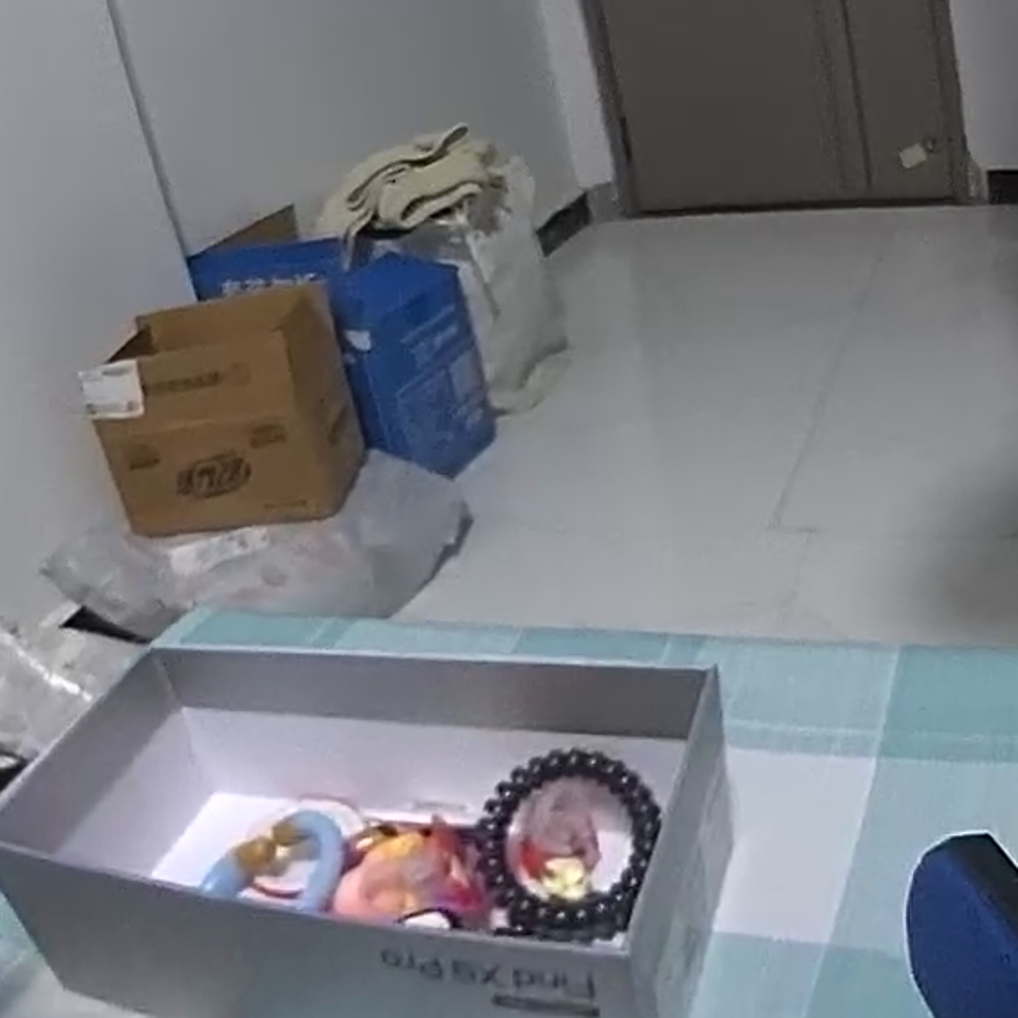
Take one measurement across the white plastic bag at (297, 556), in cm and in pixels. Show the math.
Physical size ≈ 46.2 cm
Endpoints: (88, 611), (466, 513)
Apparent size = sqrt((466 - 88)^2 + (611 - 513)^2) = 390 px
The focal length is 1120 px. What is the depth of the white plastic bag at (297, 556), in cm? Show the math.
Depth = focal length * physical size / apparent size = 1120 * 46.2 / 390 = 132.7 cm
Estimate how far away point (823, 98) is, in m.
2.28
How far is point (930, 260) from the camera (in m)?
1.94
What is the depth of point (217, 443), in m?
1.21
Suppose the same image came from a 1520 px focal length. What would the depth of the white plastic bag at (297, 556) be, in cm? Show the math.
Depth = focal length * physical size / apparent size = 1520 * 46.2 / 390 = 180.1 cm
